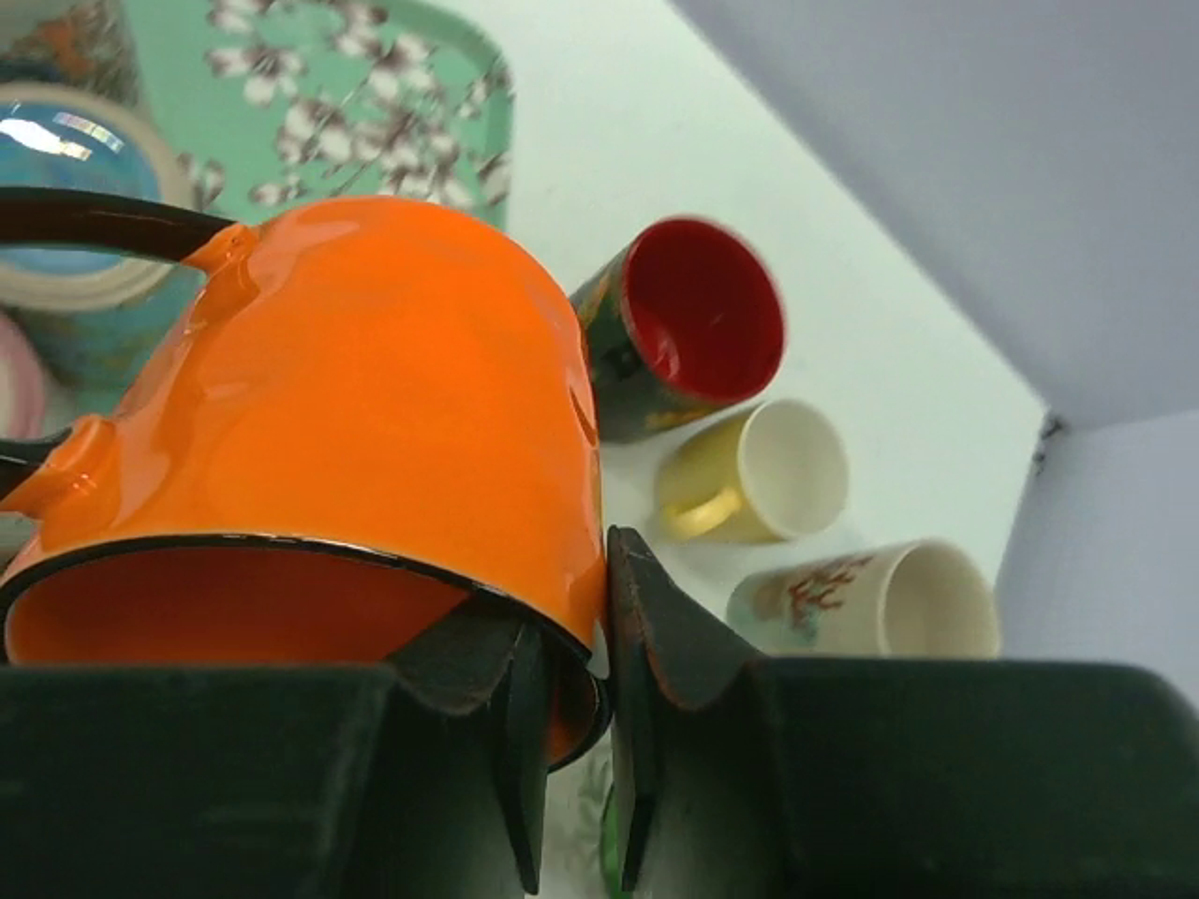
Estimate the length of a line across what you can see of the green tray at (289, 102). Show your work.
Actual size ≈ 19.9 cm
Opposite edges: (151, 108), (510, 114)
Size in pixels = √((510 − 151)² + (114 − 108)²) = 359 px
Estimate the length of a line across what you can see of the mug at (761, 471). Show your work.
Actual size ≈ 11.1 cm
Opposite edges: (660, 471), (847, 471)
Size in pixels = 847 − 660 = 187 px
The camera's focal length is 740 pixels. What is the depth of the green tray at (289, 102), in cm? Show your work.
Depth = focal length × actual size / size in pixels = 740 × 19.9 / 359 = 41.0 cm
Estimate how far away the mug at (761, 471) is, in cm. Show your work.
Depth = focal length × actual size / size in pixels = 740 × 11.1 / 187 = 43.9 cm
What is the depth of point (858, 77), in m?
0.567
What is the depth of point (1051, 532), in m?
0.662
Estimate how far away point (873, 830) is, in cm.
2.9
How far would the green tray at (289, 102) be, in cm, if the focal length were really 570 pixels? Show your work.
Depth = focal length × actual size / size in pixels = 570 × 19.9 / 359 = 31.6 cm
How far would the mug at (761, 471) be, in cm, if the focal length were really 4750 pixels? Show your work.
Depth = focal length × actual size / size in pixels = 4750 × 11.1 / 187 = 282.0 cm
